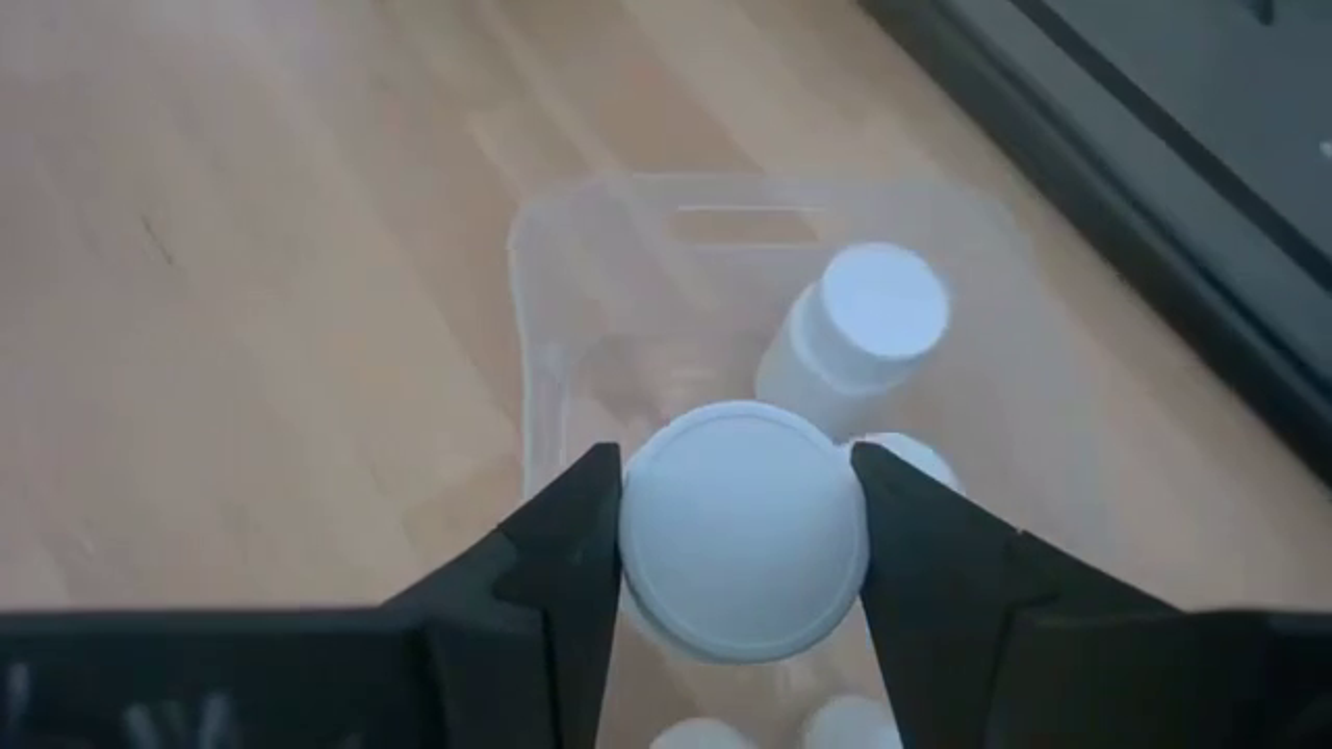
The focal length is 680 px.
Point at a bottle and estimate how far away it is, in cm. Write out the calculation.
Position in the image: (866, 319)
Edge pixels: (802, 295), (900, 382)
Span in the image = sqrt((900 - 802)^2 + (382 - 295)^2) = 131 px
Physical span ≈ 3.7 cm
Depth = focal length * physical span / span in the image = 680 * 3.7 / 131 = 19.2 cm
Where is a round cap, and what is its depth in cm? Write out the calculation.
Position in the image: (741, 506)
Edge pixels: (743, 402), (743, 662)
Span in the image = 662 - 402 = 260 px
Physical span ≈ 3.6 cm
Depth = focal length * physical span / span in the image = 680 * 3.6 / 260 = 9.4 cm
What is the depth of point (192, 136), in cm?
26.4
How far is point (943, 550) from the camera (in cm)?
7.3
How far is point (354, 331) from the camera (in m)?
0.24
